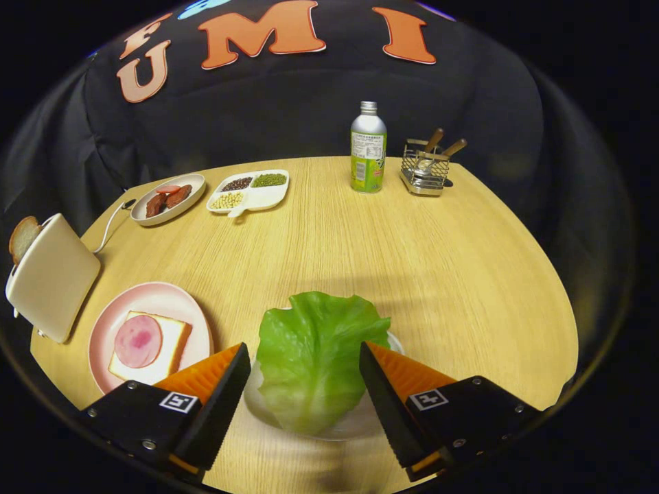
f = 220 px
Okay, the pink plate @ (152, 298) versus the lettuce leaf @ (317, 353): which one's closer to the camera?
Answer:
the lettuce leaf
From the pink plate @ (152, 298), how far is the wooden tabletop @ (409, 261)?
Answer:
0.355 metres
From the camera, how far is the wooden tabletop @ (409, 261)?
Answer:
0.291 metres
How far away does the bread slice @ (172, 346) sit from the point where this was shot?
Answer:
0.173 metres
